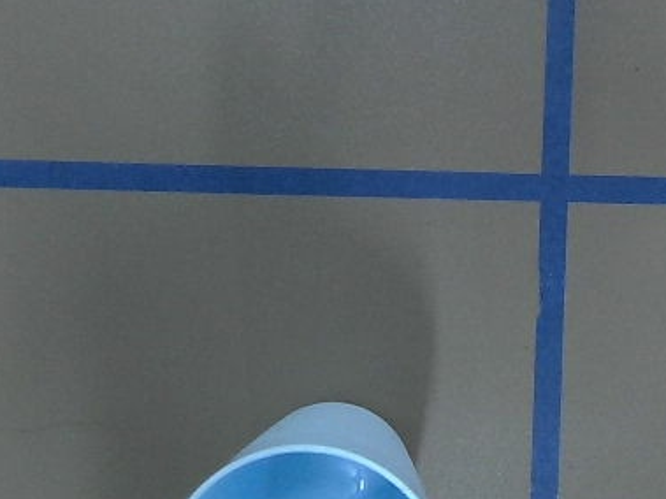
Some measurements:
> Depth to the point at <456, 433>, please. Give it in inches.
The camera is 11.7 in from the point at <456, 433>.
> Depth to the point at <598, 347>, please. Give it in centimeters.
That's 28.9 cm.
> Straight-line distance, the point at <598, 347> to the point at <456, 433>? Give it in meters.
I get 0.060 m.
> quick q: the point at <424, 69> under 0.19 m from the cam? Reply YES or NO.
NO.
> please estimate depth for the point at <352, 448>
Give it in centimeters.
21.7 cm or so.
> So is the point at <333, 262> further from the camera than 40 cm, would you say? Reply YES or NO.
NO.
